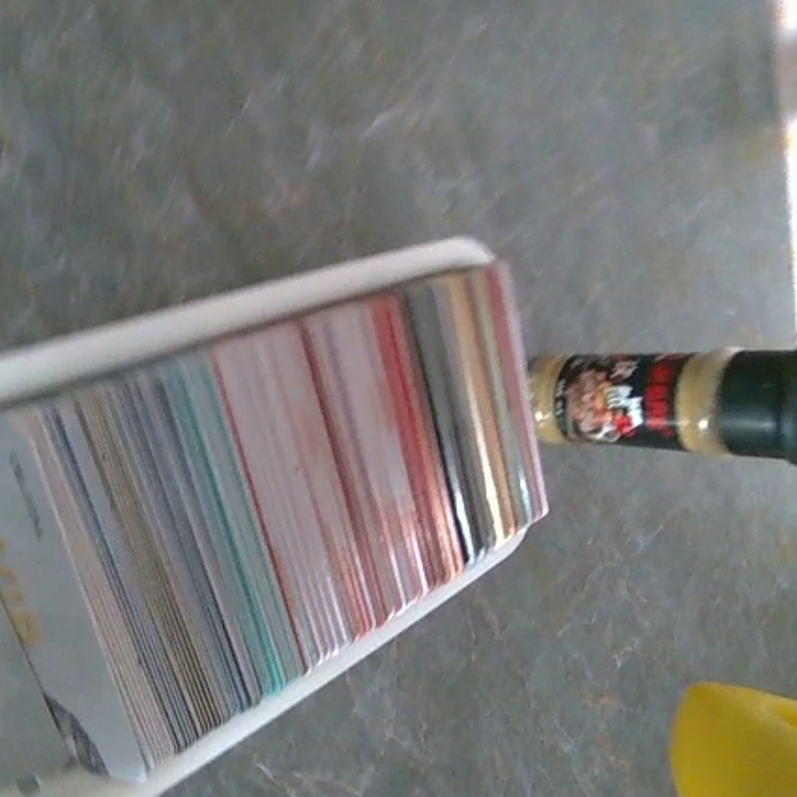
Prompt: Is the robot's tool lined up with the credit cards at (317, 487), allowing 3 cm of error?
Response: yes

